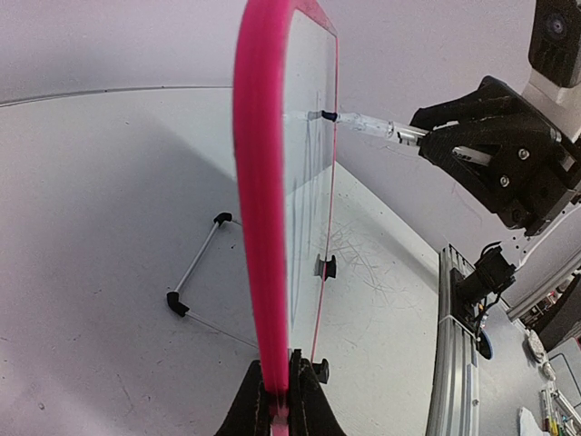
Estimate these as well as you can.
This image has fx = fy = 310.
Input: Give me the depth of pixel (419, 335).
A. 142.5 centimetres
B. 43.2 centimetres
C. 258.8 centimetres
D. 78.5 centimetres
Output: B. 43.2 centimetres
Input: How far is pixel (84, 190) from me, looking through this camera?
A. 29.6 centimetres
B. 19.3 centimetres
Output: A. 29.6 centimetres
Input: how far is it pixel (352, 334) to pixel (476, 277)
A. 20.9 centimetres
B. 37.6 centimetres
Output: B. 37.6 centimetres
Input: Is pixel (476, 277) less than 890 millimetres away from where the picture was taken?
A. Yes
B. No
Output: A. Yes
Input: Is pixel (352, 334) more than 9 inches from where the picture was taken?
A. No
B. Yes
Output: B. Yes
